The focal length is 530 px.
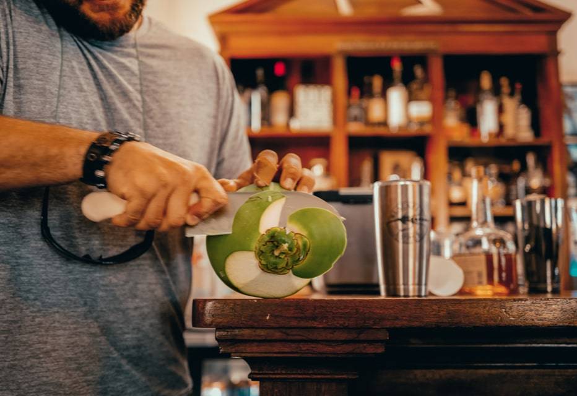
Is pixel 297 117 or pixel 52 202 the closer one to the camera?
pixel 52 202

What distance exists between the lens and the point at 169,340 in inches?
39.6

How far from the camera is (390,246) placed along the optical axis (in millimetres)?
842

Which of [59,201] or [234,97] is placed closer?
[59,201]

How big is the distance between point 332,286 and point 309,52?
6.41ft

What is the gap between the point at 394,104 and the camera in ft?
9.51

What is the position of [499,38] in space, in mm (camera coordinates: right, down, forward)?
(1132, -856, 2859)

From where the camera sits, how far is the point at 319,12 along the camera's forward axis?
9.47 feet

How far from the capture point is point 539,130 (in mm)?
2998

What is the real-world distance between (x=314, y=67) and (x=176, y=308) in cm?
237

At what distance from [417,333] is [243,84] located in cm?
263

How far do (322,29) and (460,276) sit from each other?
2.14 meters

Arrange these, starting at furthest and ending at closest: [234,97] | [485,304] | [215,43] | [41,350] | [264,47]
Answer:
[215,43], [264,47], [234,97], [41,350], [485,304]

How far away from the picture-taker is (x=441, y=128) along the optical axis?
2.82 metres

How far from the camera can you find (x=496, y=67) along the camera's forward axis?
3127 mm

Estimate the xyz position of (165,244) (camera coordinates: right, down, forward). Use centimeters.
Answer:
(-24, 9, 102)

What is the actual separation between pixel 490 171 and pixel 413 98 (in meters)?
1.81

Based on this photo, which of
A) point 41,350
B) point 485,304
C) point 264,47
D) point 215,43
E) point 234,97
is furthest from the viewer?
point 215,43

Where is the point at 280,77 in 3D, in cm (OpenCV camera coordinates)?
(-5, -71, 314)

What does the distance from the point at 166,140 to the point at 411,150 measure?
220 centimetres

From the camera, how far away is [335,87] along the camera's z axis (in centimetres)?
283

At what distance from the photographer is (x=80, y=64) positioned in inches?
39.2
